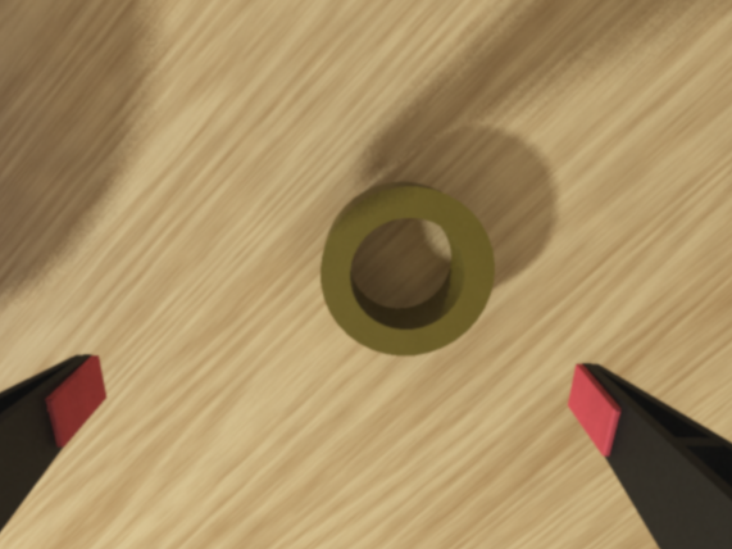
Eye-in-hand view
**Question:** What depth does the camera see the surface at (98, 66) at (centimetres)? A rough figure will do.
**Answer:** ~13 centimetres

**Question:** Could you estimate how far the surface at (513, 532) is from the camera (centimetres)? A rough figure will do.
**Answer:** ~18 centimetres

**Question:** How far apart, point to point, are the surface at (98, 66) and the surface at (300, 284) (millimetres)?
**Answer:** ~83 millimetres

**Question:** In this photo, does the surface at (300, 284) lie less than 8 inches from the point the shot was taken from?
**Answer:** yes

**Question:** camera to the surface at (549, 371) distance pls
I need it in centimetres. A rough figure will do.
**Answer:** ~16 centimetres

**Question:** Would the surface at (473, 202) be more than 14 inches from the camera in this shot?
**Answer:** no

